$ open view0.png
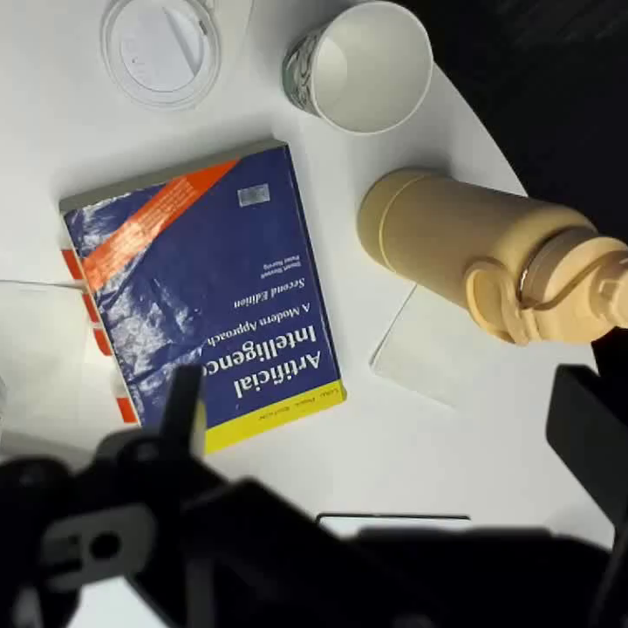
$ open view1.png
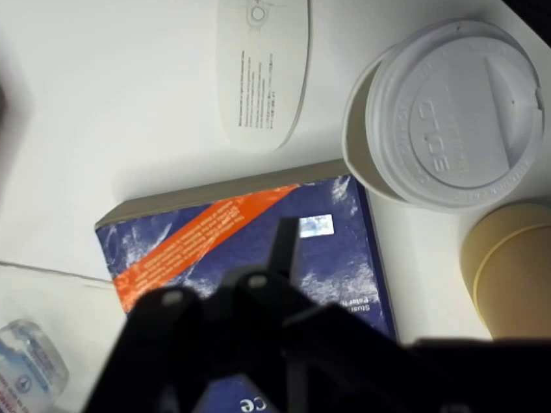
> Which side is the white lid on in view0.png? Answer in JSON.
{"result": "left"}
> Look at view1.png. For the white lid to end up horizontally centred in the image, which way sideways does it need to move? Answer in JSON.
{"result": "left"}
